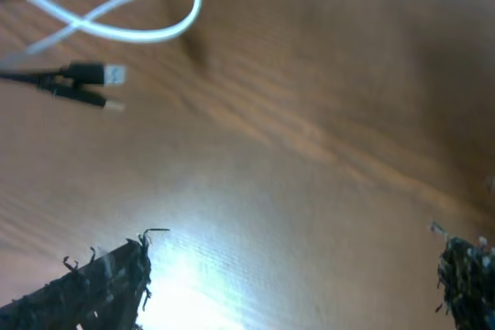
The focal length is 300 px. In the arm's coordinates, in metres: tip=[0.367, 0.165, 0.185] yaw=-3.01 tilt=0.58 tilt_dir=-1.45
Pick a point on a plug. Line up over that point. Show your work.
Plug: pixel (90, 73)
Where the gripper would land: (287, 230)
Gap right in the picture ≈ -0.199 m
Gap up in the picture ≈ 0.155 m
Picture right, in the arm's axes = (cos(yaw), sin(yaw)) = (cos(-3.01), sin(-3.01)) = (-0.991, -0.131)
Picture up, in the arm's axes = (-sin(yaw), cos(yaw)) = (0.131, -0.991)
Move = gap right · picture right + gap up · picture up = -0.199 · (-0.991, -0.131) + 0.155 · (0.131, -0.991) = (0.218, -0.128) m
New position = tip + move = (0.367, 0.165) + (0.218, -0.128) = (0.585, 0.037) m
Distance to move = √(0.218² + (-0.128)²) = 0.253 m
Lined up to begin with (within 0.02 m)? 0.253 ≥ 0.02, so no
